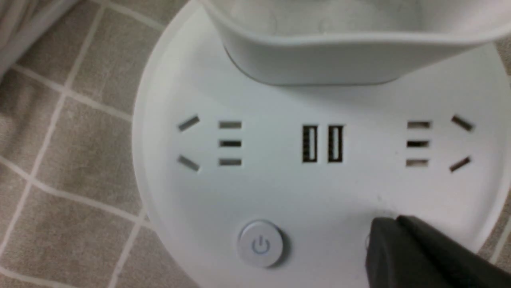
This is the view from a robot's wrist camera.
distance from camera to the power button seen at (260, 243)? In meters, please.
0.122

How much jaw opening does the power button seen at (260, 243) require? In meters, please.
0.015

